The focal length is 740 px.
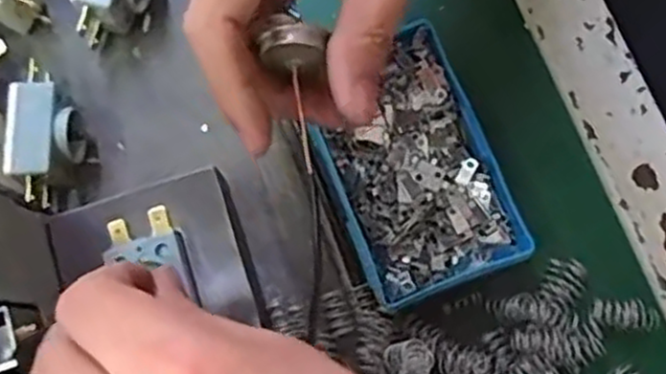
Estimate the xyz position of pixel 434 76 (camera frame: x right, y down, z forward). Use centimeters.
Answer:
(4.5, -5.0, 32.7)

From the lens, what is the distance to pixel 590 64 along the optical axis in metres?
0.346

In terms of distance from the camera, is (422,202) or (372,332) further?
(422,202)

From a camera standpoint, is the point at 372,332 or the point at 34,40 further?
the point at 34,40

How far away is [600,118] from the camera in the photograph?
34.0 centimetres

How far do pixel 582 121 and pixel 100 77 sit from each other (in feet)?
0.713

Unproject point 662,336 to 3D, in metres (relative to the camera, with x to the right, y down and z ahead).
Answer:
(0.143, 0.065, 0.315)

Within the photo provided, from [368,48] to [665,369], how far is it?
19.4cm

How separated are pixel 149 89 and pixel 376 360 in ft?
0.487

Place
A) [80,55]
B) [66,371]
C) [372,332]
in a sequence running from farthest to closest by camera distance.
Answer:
[80,55], [372,332], [66,371]

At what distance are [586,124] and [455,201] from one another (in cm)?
7.4

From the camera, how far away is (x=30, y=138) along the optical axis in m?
0.286

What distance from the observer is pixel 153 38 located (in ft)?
1.056

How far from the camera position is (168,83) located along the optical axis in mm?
318

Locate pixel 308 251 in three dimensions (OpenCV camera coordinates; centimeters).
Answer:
(-1.0, 2.6, 29.8)

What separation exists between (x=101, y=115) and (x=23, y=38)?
0.049m

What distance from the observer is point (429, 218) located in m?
0.324

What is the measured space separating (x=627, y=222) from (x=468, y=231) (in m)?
0.074

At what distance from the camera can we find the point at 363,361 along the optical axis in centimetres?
28.1

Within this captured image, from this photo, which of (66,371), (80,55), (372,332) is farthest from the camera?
(80,55)

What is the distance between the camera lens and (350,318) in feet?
0.948

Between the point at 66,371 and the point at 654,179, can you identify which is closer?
the point at 66,371

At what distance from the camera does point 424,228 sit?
0.323 meters
